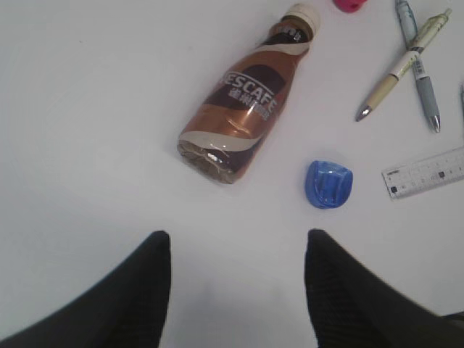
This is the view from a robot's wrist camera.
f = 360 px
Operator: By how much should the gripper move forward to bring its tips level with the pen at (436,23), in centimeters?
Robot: around 27.2 cm
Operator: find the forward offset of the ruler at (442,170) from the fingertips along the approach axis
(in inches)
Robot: around 8.7 in
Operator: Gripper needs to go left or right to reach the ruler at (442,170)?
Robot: right
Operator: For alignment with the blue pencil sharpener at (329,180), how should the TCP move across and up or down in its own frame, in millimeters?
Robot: right: 79 mm / down: 51 mm
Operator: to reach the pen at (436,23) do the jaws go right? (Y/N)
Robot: Y
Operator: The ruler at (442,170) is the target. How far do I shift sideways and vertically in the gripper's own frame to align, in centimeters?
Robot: right: 19.8 cm / down: 5.8 cm
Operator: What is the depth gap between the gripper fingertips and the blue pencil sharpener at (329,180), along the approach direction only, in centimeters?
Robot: around 17.5 cm
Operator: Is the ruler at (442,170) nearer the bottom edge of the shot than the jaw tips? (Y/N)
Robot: N
